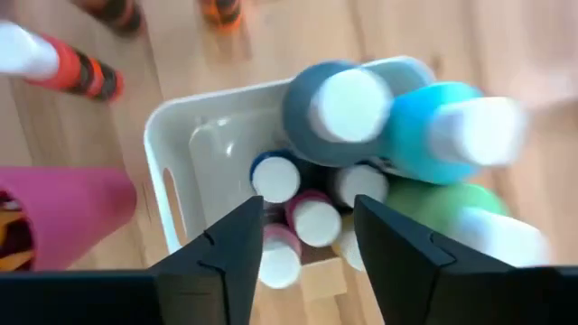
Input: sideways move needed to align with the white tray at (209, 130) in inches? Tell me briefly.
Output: Maybe 3.2 in left.
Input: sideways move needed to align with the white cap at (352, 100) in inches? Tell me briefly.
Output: Maybe 0.5 in right.
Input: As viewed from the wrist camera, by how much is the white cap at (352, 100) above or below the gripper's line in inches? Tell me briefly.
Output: 1.5 in up in the wrist view.
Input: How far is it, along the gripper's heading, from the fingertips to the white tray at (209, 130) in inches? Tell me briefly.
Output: Looks like 6.3 in.
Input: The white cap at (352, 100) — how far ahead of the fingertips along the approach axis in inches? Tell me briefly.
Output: 0.5 in ahead.
